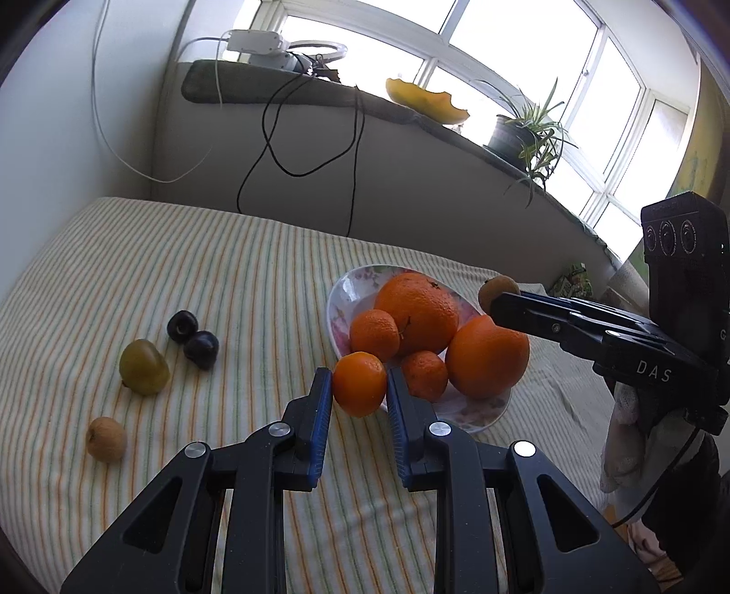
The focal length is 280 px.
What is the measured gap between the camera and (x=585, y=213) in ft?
4.669

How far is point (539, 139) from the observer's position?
45.2cm

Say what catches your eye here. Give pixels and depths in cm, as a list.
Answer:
- striped tablecloth [256,274]: 24.3 cm
- smooth round mandarin [359,383]: 10.8 cm
- floral white plate [340,302]: 21.8 cm

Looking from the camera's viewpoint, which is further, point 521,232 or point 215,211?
point 521,232

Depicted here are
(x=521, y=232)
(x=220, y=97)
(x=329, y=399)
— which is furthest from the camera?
(x=521, y=232)

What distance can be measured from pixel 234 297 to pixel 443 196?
0.477 meters

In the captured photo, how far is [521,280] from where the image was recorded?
0.752 meters

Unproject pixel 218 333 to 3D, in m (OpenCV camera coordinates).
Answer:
(-0.105, 0.023, 0.188)

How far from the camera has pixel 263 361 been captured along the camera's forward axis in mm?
186

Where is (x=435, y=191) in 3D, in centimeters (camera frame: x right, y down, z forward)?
(15.6, -22.7, 52.7)

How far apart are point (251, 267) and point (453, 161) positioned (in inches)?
17.66

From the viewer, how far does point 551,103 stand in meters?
0.431

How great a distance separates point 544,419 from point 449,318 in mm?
175

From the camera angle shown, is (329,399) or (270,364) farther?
(270,364)

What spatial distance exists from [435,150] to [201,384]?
1.722 ft

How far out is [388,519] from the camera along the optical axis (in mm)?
130

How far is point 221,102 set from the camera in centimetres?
33.0

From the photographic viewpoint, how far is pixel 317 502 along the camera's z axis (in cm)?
12.6
